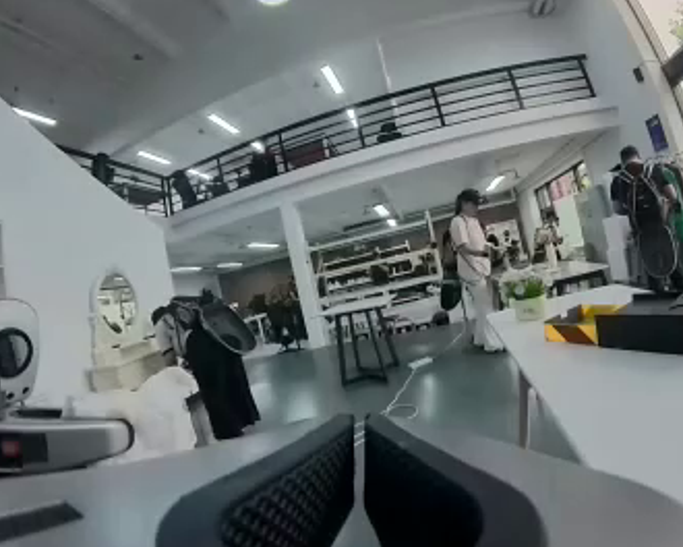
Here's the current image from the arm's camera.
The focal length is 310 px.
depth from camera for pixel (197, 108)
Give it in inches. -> The camera is 217.5 in from pixel (197, 108).
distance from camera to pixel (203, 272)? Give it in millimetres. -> I'd say 7852 mm.
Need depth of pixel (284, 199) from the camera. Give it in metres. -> About 4.817 m.
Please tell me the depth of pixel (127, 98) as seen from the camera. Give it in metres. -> I'd estimate 5.318 m.
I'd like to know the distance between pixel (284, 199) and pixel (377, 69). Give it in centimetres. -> Straight line: 341.1 cm.
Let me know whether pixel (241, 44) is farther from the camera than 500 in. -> No.
